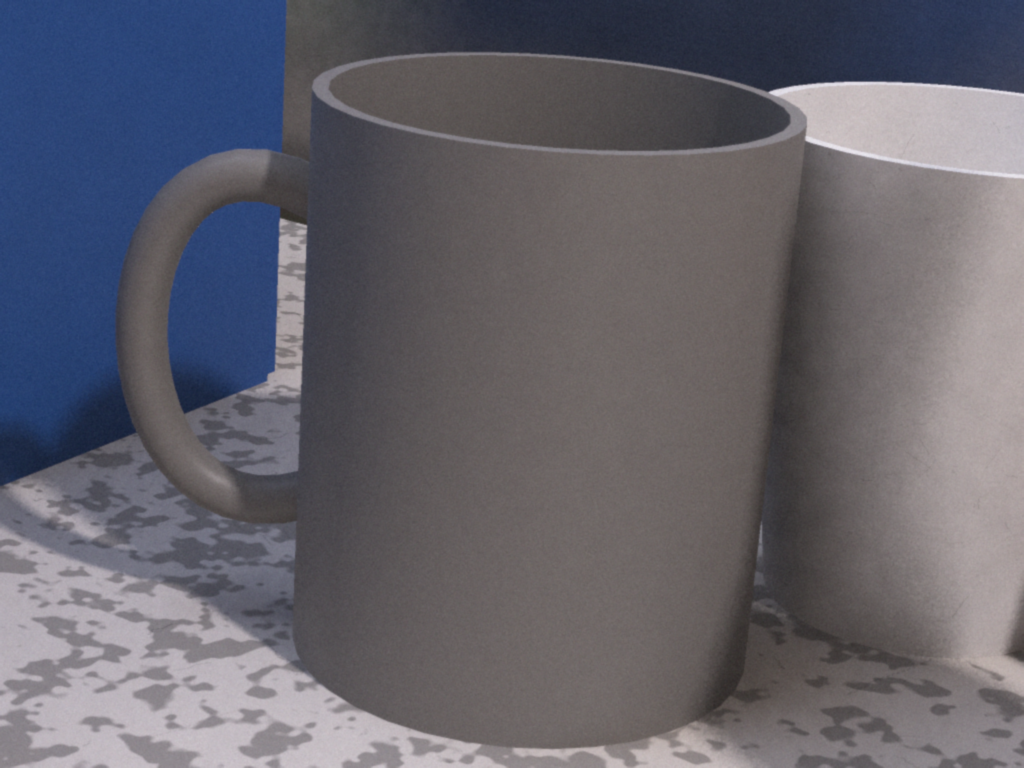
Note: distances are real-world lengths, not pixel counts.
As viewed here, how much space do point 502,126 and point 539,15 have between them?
0.277m

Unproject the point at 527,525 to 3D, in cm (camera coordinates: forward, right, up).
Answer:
(35.9, 0.3, -2.5)

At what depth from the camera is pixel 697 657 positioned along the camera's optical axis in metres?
0.382

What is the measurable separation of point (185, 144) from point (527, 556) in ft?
0.607

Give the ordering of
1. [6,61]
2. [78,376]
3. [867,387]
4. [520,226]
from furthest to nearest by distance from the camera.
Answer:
1. [78,376]
2. [6,61]
3. [867,387]
4. [520,226]

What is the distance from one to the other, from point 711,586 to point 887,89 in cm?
13.6

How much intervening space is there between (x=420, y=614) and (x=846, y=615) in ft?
0.330

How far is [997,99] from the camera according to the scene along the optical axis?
45.5cm

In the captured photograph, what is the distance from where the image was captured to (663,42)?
2.183ft

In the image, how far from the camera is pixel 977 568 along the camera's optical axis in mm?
411

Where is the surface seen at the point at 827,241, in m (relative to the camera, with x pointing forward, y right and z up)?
(0.395, 0.061, 0.027)

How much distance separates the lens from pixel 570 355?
349 mm

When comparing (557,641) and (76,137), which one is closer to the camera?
(557,641)

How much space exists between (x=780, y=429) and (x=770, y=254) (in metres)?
0.068

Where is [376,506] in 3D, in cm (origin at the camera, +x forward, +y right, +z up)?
(36.9, -2.4, -2.2)

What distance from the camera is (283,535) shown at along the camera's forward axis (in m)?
0.456

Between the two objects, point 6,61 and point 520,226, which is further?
point 6,61

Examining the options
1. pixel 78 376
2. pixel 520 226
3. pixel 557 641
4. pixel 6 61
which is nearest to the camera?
pixel 520 226

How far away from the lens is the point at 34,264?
1.525 feet

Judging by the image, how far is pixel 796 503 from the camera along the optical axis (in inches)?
16.68

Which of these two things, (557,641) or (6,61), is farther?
(6,61)

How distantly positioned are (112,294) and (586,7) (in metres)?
0.247

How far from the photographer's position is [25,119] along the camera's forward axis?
45.2 centimetres
